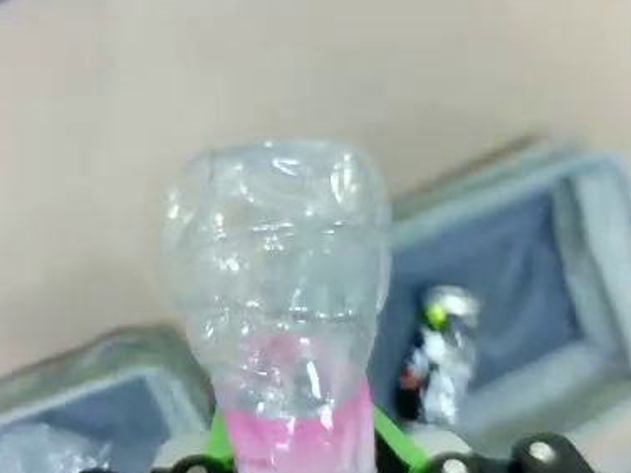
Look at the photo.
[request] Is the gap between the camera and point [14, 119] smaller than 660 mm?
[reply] Yes.
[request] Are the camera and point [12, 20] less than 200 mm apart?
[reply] No.
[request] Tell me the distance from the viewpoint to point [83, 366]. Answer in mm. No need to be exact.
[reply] Approx. 436 mm.
